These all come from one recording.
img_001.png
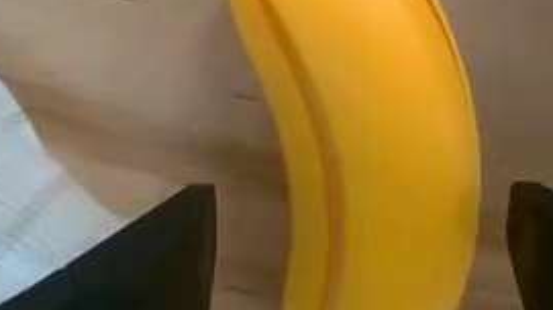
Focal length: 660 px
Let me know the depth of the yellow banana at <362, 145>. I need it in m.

0.107 m

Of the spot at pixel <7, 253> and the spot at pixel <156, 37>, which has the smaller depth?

the spot at pixel <7, 253>

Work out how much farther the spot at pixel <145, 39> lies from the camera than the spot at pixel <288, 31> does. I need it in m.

0.034 m

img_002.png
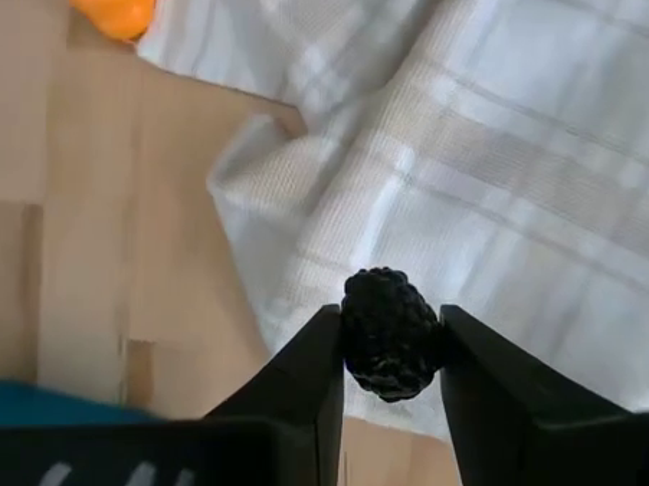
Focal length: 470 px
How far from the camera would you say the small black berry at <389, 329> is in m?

0.095 m

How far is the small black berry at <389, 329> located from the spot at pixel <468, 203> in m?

0.088 m

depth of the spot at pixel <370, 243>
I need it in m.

0.167 m

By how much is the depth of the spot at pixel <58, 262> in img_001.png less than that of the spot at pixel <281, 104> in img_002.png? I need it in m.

0.076 m

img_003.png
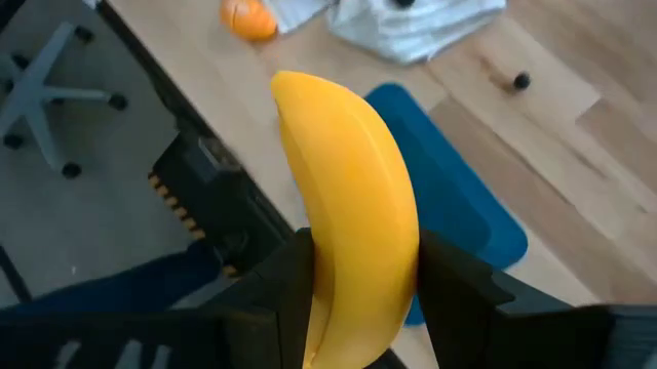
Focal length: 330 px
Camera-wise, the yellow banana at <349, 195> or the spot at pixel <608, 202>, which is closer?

the yellow banana at <349, 195>

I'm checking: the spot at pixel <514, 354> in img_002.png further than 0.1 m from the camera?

no

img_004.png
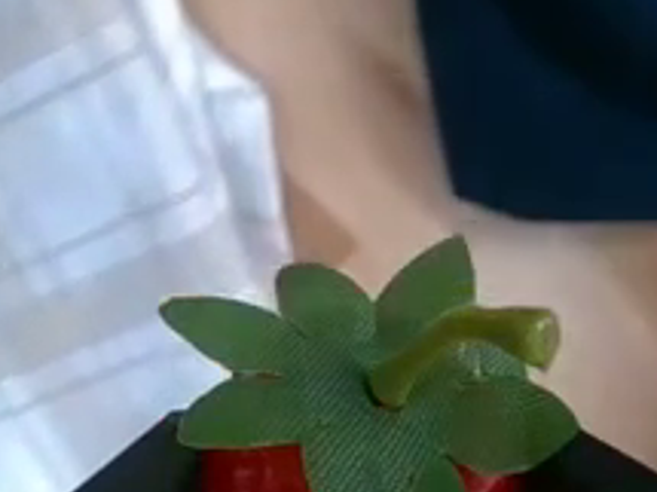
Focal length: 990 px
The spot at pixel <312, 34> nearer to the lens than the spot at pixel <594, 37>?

no

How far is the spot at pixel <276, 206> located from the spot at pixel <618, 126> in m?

0.097 m

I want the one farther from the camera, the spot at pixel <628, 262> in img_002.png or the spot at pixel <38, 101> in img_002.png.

the spot at pixel <38, 101> in img_002.png

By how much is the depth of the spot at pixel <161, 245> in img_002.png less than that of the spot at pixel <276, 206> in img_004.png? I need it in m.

0.080 m

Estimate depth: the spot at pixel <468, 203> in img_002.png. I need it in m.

0.167 m

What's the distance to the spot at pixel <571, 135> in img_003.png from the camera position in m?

0.314 m

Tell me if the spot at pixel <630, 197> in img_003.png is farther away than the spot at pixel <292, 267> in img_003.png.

yes

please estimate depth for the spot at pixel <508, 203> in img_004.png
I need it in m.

0.282 m

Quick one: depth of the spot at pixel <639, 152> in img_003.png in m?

0.301 m

